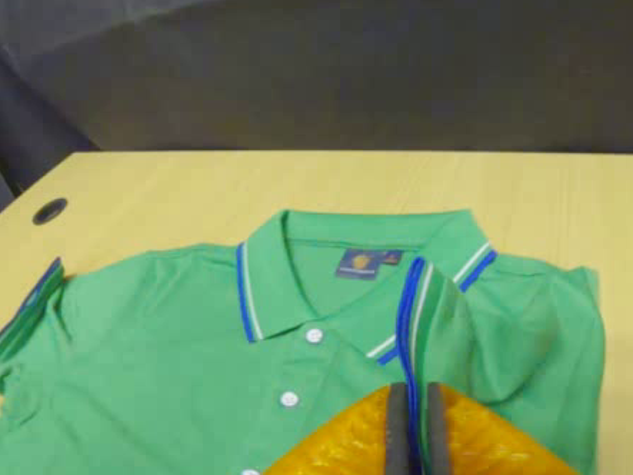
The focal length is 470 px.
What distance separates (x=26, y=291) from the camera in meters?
0.38

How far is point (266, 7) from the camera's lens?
34.6cm

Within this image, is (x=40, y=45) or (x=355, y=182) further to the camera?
(x=40, y=45)

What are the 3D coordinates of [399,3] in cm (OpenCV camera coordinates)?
(5.5, -19.8, 29.8)

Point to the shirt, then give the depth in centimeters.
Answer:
(166,381), 25.5 centimeters

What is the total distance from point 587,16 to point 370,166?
23.3 centimetres

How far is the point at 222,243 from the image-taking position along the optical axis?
0.36 m

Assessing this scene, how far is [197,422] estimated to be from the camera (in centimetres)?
22.8

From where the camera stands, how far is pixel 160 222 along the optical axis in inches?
16.44

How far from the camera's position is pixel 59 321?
0.33 meters

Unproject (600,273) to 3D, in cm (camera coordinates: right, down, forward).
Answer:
(16.6, 2.9, 23.4)

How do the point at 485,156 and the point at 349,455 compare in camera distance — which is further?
the point at 485,156

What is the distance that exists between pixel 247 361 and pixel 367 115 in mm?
259

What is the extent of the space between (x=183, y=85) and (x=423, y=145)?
0.872ft

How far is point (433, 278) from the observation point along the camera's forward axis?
0.589 feet

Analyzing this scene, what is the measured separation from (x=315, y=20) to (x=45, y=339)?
0.37 m

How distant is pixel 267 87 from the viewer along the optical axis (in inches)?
16.28

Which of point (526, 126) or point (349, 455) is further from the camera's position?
point (526, 126)
